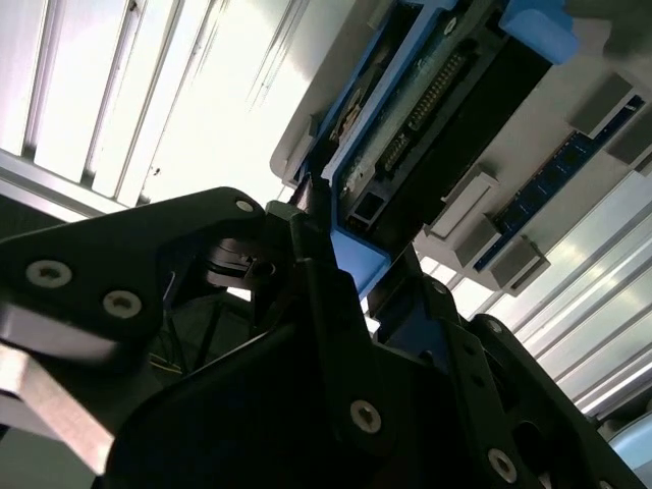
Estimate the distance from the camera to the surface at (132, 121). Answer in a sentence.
The depth is 26.4 cm.
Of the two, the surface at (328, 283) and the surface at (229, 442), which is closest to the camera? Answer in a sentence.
The surface at (229, 442) is nearer.
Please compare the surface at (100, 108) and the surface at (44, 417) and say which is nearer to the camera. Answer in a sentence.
The surface at (44, 417) is closest.
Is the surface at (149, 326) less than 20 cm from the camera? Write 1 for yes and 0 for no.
1
